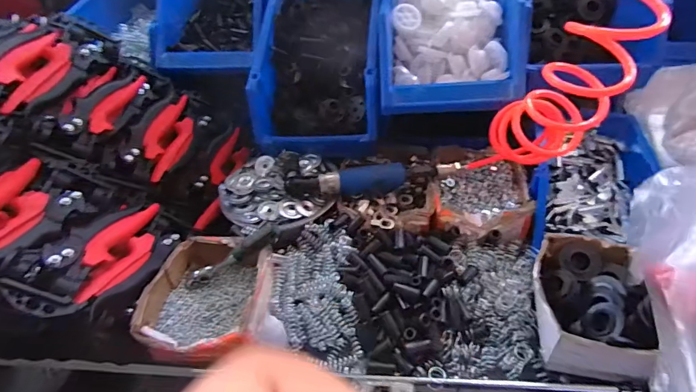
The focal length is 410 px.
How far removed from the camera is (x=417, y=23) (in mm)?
622

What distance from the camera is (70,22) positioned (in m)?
0.575

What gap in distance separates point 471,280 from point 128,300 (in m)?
0.422

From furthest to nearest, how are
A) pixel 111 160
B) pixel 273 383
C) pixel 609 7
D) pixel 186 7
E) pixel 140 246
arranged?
1. pixel 186 7
2. pixel 609 7
3. pixel 111 160
4. pixel 140 246
5. pixel 273 383

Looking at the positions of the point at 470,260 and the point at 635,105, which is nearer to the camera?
the point at 470,260

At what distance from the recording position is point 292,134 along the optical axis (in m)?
0.639

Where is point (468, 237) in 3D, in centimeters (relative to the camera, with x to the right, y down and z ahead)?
(16.5, 5.8, 55.8)

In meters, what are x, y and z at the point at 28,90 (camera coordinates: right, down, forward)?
(-0.404, -0.134, 0.513)

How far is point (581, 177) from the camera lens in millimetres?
577

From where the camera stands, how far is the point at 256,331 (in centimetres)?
46.6

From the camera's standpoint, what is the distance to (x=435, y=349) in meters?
0.465

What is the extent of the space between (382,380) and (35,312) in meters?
0.355

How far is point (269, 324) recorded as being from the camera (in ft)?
1.511

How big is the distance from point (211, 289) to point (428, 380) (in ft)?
0.980

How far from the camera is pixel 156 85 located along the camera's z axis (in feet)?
2.143

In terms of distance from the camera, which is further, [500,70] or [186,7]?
[186,7]

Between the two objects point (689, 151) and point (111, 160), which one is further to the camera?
point (111, 160)

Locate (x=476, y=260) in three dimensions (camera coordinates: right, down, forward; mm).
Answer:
(168, 84, 534)

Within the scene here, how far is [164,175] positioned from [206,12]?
36.8 centimetres

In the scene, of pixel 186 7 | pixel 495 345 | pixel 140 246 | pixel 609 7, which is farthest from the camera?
pixel 186 7

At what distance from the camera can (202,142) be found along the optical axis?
68.3 centimetres

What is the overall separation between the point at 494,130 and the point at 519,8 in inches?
6.45

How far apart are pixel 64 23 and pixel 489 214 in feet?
2.136
